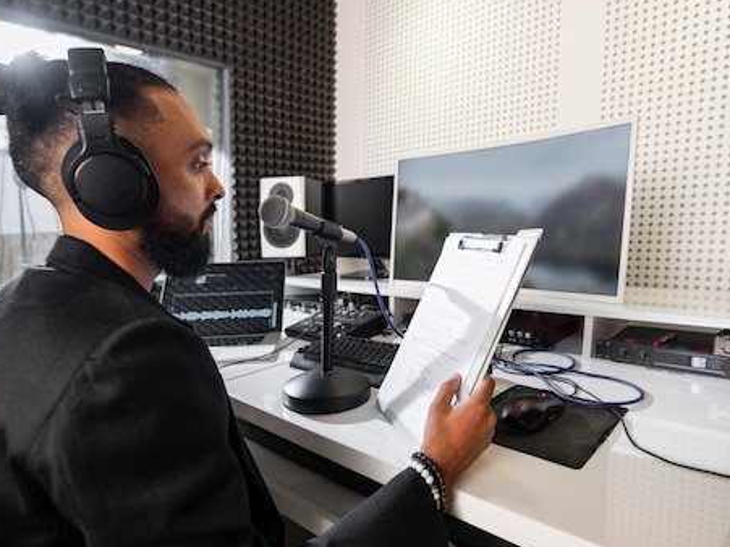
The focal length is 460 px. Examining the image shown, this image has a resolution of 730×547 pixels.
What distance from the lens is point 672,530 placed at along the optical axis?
19.2 inches

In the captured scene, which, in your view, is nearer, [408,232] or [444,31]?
[408,232]

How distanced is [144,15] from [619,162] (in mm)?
1979

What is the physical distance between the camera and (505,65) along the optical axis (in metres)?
1.81

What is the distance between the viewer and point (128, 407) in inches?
18.0

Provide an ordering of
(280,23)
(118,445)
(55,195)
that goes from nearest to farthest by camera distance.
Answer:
(118,445), (55,195), (280,23)

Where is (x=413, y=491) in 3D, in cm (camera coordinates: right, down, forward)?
(6, 28, 58)

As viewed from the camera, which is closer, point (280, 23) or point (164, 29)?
point (164, 29)

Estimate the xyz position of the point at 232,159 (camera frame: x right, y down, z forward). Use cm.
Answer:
(-64, -56, 232)

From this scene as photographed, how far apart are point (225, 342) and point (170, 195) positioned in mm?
738

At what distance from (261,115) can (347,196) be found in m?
0.76

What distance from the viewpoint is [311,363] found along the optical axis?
3.67ft

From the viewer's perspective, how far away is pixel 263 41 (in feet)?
7.82

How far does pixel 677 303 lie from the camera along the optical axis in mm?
1122

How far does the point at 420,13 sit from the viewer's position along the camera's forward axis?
2.14 meters

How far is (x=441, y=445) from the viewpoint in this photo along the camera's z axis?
0.62 meters

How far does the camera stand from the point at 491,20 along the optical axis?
186 centimetres

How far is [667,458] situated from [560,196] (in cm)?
71

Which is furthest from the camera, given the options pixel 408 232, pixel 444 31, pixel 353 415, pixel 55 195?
pixel 444 31

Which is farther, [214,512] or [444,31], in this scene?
[444,31]

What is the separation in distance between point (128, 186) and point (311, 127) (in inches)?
83.0

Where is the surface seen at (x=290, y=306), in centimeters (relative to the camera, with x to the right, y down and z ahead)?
(-29, 13, 187)

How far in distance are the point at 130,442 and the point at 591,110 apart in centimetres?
171
